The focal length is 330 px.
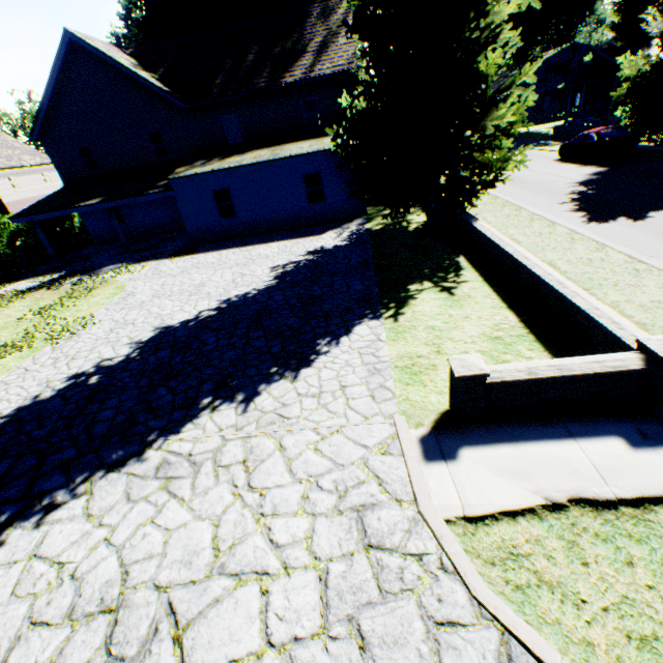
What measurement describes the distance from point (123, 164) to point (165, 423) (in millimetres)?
22956

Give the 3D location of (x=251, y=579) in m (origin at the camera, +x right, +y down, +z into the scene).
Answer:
(-0.87, 2.69, 3.59)

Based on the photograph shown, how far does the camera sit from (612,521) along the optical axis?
3.46m

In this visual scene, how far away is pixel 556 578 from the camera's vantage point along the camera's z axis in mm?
3125

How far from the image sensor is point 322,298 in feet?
31.6

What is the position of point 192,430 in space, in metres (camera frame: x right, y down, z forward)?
(-2.44, 1.73, 5.81)

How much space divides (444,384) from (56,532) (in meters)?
6.07

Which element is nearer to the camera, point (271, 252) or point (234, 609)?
point (234, 609)

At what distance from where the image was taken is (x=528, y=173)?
20531 millimetres

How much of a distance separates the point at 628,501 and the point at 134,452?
6.83 m

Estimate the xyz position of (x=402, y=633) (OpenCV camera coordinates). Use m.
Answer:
(0.64, 2.74, 3.01)

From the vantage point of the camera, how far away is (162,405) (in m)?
6.56

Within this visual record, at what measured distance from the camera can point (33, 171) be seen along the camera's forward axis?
42.5 meters

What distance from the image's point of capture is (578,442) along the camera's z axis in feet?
14.1

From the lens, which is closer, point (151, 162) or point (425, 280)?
point (425, 280)

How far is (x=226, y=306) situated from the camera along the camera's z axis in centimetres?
1036

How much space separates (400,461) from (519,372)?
6.70 ft

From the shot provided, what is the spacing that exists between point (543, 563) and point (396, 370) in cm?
352

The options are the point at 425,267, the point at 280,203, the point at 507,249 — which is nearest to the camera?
the point at 507,249

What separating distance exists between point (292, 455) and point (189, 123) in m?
23.0

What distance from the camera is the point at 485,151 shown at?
34.1 ft

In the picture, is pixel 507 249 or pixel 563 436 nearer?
pixel 563 436

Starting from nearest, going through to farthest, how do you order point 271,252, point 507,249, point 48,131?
point 507,249 < point 271,252 < point 48,131
